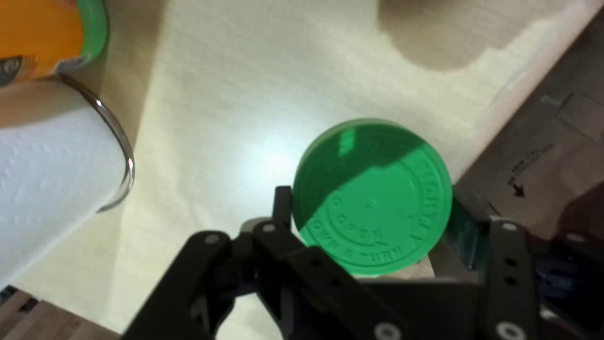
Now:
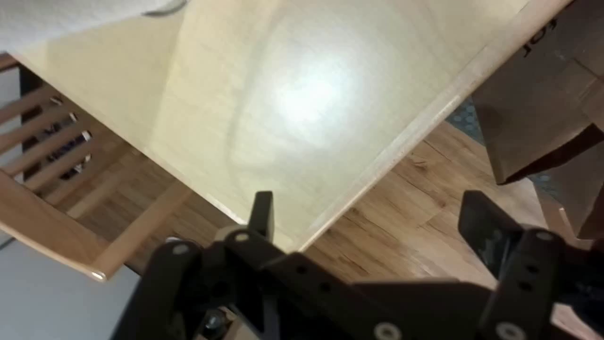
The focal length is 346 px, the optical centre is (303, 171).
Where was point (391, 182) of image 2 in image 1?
hidden
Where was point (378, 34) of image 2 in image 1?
hidden
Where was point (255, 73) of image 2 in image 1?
hidden
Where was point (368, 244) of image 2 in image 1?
hidden
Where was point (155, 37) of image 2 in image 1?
[97, 226]
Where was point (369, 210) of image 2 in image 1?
hidden
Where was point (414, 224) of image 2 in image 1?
hidden
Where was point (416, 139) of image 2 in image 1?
hidden
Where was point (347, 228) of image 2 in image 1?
hidden
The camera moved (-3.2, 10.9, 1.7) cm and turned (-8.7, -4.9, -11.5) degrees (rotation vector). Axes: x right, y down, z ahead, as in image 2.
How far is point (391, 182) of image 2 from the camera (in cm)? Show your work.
Same point in image 1: hidden, so can't triangulate
Depth ≈ 134.6 cm
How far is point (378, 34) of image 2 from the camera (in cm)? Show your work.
Same point in image 1: hidden, so can't triangulate
Depth ≈ 30.7 cm
